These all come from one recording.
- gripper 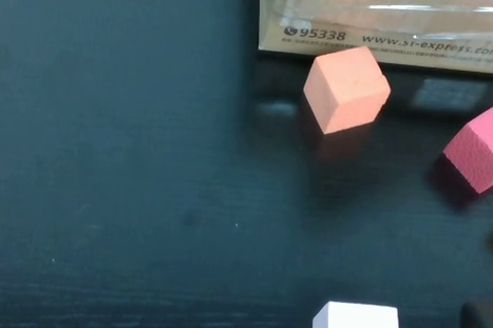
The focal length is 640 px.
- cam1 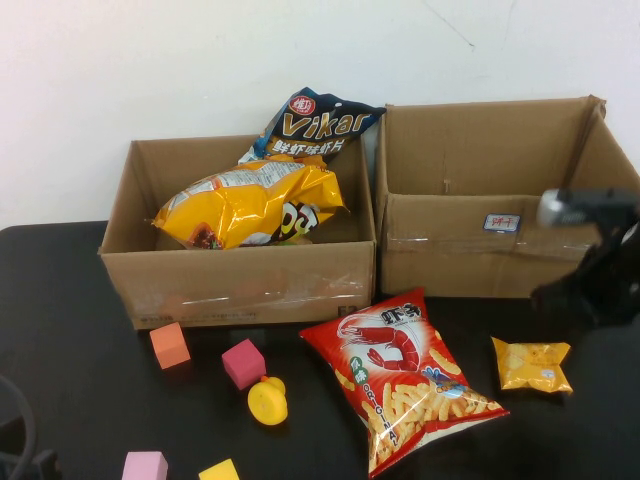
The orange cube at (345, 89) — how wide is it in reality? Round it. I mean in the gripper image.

Around 0.05 m across.

